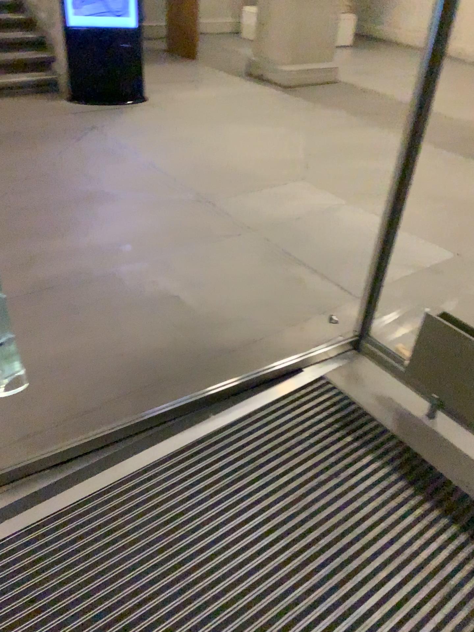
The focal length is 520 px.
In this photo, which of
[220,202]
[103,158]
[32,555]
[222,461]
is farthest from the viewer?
[103,158]

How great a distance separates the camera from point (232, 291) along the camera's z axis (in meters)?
2.57

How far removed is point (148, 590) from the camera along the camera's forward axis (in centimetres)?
136

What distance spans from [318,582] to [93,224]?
2306mm

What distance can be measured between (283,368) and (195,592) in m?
0.93

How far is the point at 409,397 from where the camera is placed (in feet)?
6.57

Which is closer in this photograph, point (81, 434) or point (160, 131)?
point (81, 434)

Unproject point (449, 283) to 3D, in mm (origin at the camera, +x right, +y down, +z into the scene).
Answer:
(1115, -132, 2734)

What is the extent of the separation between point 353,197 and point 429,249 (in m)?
0.78

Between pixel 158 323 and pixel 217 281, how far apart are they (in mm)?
455

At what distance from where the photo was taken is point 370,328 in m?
2.35

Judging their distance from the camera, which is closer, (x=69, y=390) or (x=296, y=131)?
(x=69, y=390)

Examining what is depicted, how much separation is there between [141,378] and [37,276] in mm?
915

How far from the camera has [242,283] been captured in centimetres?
264

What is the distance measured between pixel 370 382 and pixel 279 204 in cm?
172

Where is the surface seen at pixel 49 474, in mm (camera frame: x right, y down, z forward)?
(-581, 513, 1627)

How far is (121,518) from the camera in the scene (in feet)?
4.99

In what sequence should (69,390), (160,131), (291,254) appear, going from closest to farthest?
(69,390), (291,254), (160,131)

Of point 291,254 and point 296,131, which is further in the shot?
point 296,131

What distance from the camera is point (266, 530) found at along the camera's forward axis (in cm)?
152

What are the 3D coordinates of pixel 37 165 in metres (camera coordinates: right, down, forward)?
(-1.44, -1.04, 3.78)

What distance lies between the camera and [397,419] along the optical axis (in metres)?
1.91

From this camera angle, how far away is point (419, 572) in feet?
4.74
